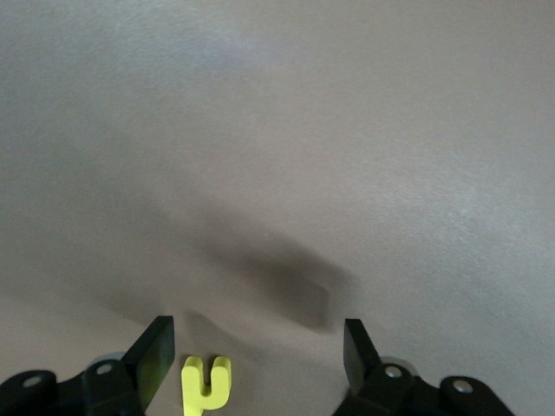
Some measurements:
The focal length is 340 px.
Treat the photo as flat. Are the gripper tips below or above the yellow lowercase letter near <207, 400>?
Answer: In the photo, the gripper tips are above the yellow lowercase letter near <207, 400>.
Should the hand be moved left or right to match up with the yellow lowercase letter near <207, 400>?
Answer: Easy: left.
